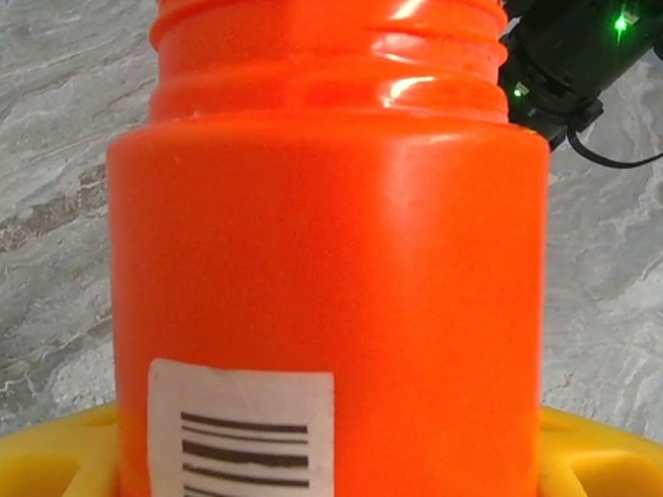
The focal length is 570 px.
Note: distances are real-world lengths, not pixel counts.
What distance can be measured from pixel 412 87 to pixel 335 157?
0.043ft

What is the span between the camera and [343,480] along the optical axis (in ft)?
0.176

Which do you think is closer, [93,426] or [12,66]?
[93,426]

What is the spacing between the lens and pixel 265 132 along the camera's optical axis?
1.98 inches

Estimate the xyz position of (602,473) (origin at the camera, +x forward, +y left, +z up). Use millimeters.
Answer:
(70, -32, -27)

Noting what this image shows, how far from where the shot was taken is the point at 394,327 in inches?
2.06

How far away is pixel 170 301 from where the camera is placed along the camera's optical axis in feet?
0.181

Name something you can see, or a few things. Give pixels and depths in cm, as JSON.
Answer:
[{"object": "orange bottle", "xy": [324, 228], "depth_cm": 5.0}, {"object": "green light", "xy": [623, 21], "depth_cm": 24.3}, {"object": "white barcode label", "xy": [240, 461], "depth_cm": 5.4}]

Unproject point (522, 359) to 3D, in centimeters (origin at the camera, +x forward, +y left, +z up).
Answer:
(6.2, -2.0, -1.2)

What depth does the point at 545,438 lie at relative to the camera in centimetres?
7.4

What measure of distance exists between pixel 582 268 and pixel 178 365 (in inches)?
15.67

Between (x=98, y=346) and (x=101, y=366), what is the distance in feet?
0.043

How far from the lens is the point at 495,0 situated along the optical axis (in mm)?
64

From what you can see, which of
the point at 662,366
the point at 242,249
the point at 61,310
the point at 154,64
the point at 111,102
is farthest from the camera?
the point at 154,64

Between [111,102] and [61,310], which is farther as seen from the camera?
[111,102]

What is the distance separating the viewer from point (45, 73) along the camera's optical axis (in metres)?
0.463

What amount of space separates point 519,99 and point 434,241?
0.866 feet

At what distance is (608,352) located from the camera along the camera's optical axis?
1.204ft
